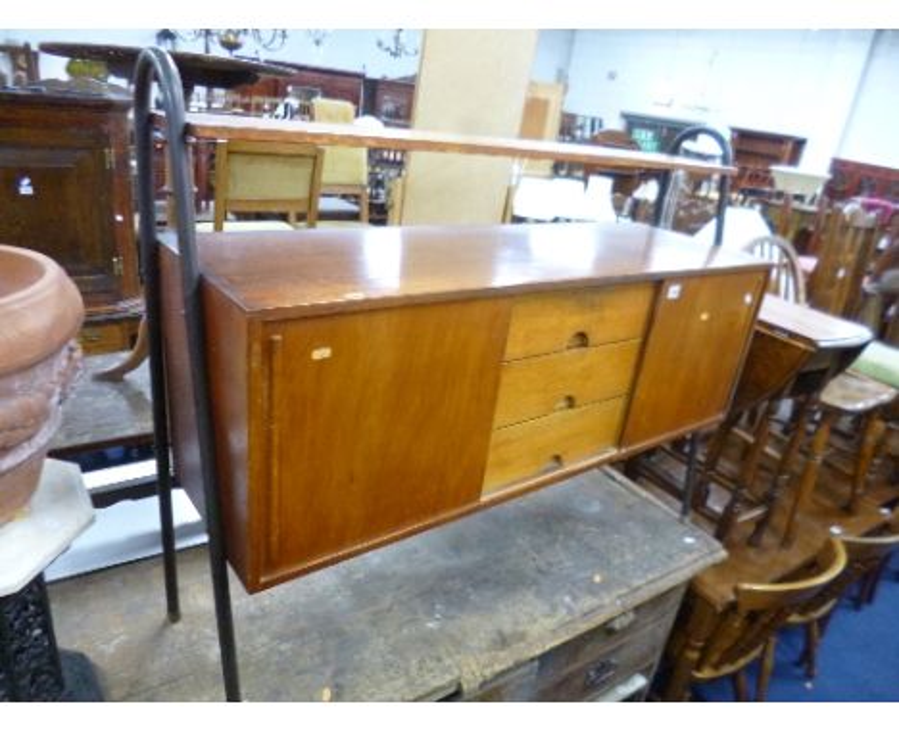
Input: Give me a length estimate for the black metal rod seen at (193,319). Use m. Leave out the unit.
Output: 1.06
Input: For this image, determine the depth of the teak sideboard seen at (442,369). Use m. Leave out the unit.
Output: 1.67
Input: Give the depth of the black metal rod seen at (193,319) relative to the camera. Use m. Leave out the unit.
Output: 1.49
